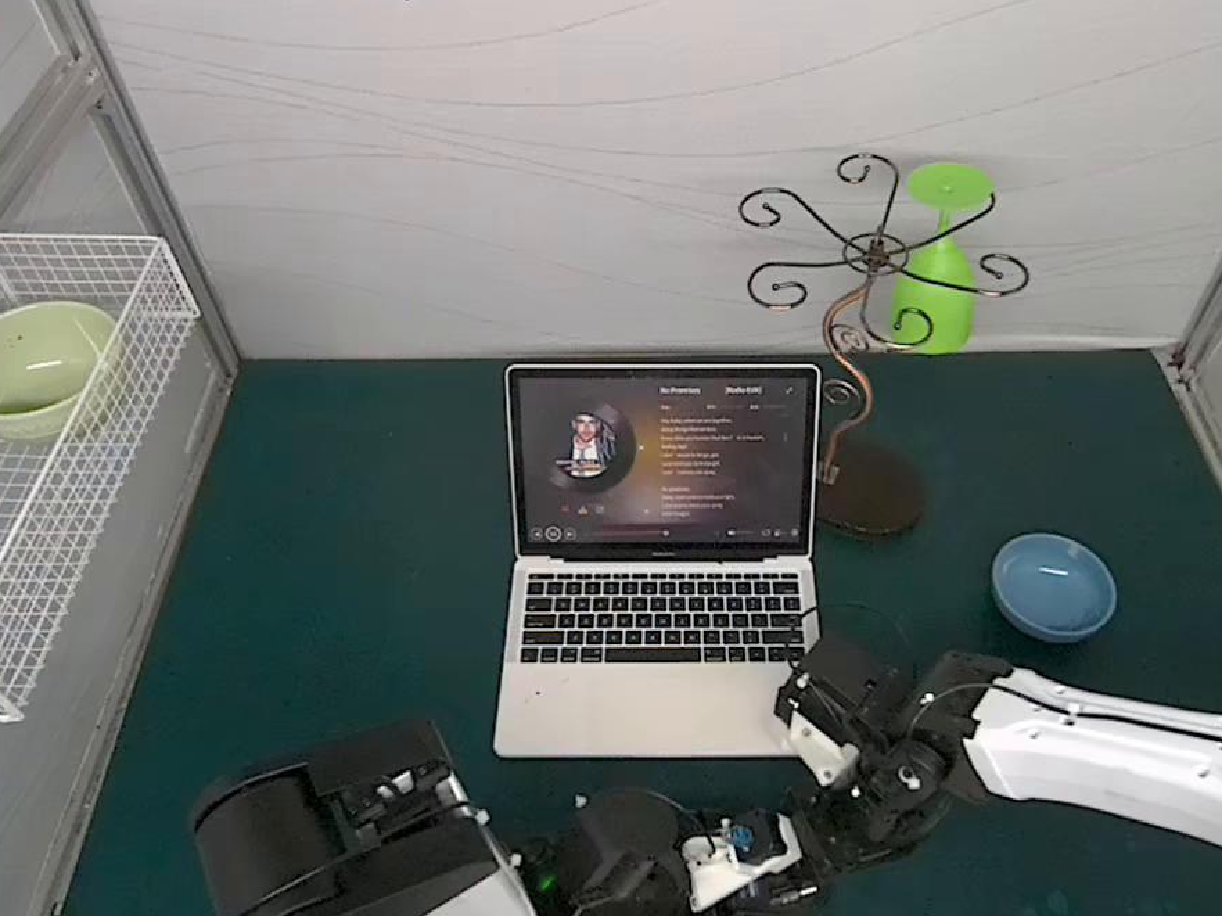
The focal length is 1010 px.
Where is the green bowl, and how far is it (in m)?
(17, 370), 0.746 m
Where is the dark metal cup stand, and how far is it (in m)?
(876, 491), 1.099 m
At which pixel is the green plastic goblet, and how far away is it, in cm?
(934, 287), 85.7 cm
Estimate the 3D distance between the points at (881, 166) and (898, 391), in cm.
21.3
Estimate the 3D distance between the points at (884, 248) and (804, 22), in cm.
23.9
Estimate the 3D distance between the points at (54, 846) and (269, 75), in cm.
74.4
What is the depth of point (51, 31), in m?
0.919
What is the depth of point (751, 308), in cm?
83.2
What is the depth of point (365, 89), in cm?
99.4
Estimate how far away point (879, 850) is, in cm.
74.5
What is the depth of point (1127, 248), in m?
1.164
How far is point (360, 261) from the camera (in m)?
1.152
